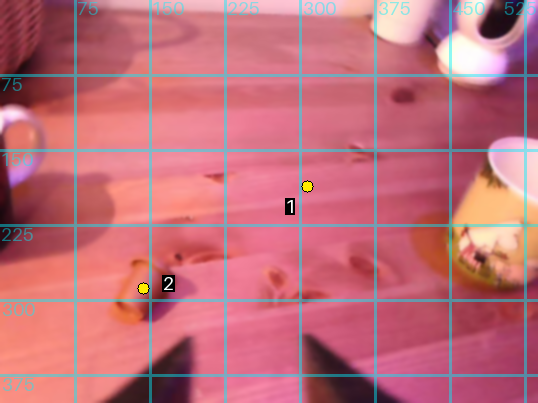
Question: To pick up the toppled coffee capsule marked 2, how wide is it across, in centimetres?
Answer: About 2.4 centimetres.

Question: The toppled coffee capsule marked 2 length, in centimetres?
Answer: About 4.0 centimetres.

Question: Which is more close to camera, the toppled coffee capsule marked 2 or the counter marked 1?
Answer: The toppled coffee capsule.

